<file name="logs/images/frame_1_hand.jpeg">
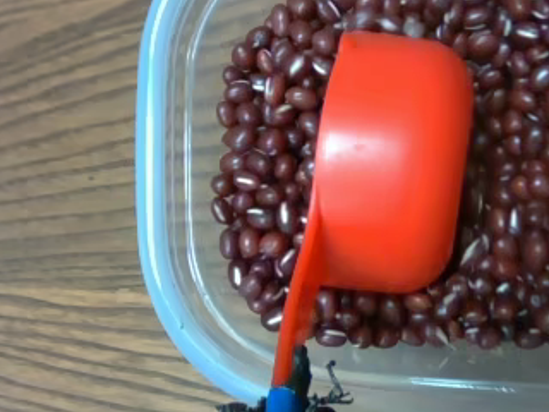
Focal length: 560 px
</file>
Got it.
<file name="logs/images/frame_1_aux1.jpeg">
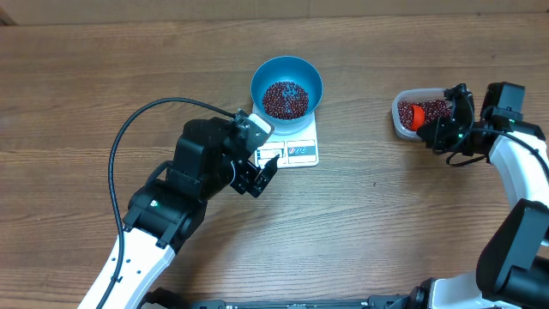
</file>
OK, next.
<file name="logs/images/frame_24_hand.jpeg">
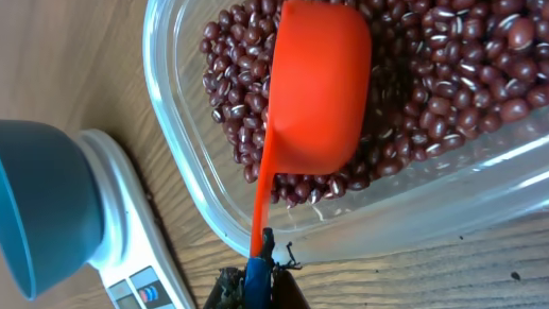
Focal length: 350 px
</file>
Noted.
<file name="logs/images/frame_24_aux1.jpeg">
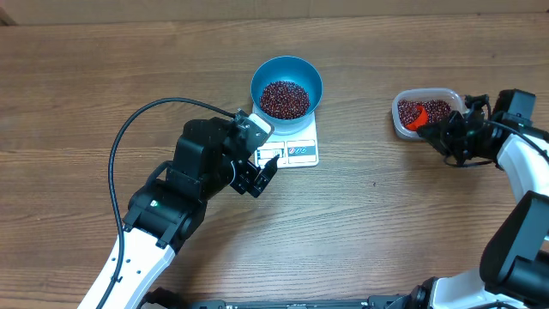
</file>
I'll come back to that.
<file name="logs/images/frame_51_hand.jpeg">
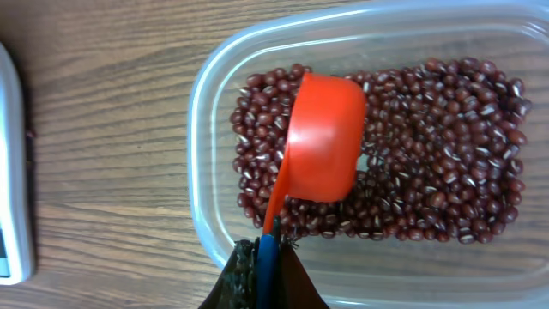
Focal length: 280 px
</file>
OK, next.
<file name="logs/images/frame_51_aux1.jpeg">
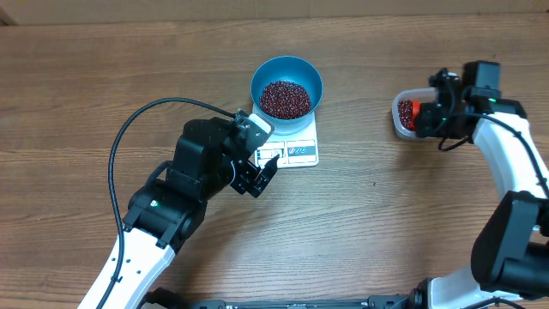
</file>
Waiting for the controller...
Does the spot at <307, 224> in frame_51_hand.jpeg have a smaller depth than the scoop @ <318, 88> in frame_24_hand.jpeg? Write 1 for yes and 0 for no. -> 0
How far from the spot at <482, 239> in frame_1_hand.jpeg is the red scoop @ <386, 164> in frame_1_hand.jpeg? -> 4.0 cm
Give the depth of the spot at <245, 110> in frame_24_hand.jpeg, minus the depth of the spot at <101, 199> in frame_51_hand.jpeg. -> -7.1 cm
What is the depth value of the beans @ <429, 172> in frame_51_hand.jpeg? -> 14.3 cm
